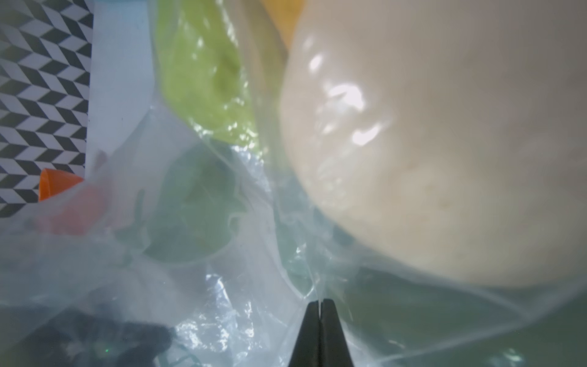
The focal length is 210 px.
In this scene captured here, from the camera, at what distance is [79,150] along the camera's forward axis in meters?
0.42

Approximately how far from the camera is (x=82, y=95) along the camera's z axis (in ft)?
1.31

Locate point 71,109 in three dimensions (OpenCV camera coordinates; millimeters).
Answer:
(-447, -144, 393)

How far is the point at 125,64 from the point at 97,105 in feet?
0.43

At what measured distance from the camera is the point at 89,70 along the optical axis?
396mm

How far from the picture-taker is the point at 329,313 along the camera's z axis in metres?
0.08

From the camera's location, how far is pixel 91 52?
0.38 m

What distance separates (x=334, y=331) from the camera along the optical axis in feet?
0.24

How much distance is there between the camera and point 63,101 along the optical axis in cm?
38.3

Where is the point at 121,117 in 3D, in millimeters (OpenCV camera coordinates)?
(-271, -99, 303)

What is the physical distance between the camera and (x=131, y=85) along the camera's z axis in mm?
283

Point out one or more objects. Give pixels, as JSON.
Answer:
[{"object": "cream pear", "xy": [429, 143]}, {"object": "green pear", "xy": [203, 72]}]
